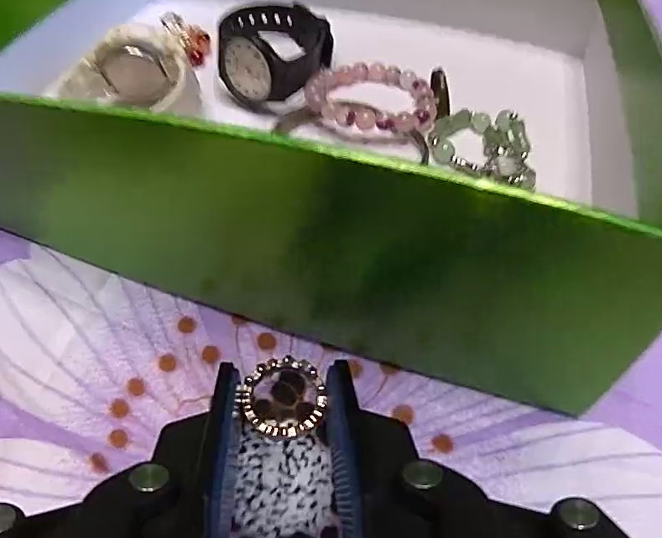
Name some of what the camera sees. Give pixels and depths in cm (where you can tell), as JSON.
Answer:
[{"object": "green box", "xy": [294, 240], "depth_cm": 11.2}, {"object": "black watch", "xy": [261, 53], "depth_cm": 19.2}, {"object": "green bead bracelet", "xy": [489, 137]}, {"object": "gold ring", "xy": [284, 430]}]

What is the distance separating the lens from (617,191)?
0.147 metres

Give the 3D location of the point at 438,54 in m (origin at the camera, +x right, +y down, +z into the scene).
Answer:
(0.055, -0.106, 0.240)

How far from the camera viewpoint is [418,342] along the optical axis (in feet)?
0.421

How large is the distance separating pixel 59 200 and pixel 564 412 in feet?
0.522

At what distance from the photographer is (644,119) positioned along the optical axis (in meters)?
0.129

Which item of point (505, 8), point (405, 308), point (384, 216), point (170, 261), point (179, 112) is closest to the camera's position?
point (384, 216)

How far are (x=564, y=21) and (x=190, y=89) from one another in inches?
7.53

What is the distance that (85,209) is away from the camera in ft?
0.448

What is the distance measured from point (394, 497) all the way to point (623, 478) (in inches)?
3.35

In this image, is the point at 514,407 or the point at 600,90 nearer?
the point at 514,407

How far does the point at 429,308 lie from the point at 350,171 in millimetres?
41

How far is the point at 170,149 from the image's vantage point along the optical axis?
0.335 ft

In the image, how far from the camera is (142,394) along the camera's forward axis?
140mm

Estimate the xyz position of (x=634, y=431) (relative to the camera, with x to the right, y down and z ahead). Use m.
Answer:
(0.090, 0.048, 0.128)

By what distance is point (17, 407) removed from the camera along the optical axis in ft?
0.443

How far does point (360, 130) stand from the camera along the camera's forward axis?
8.04 inches

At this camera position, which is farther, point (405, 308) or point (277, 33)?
point (277, 33)
